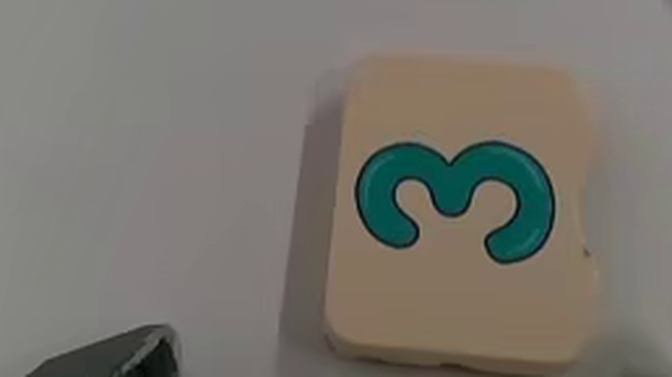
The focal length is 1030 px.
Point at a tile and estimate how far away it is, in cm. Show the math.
Pixel: (459, 261)
Edge pixels: (336, 200), (583, 224)
Apparent size = √((583 - 336)² + (224 - 200)²) = 248 px
Physical size ≈ 2.6 cm
Depth = focal length · physical size / apparent size = 1030 · 2.6 / 248 = 10.8 cm
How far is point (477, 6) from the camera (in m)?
0.121
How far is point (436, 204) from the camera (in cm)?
10.8
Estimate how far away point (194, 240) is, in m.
0.108
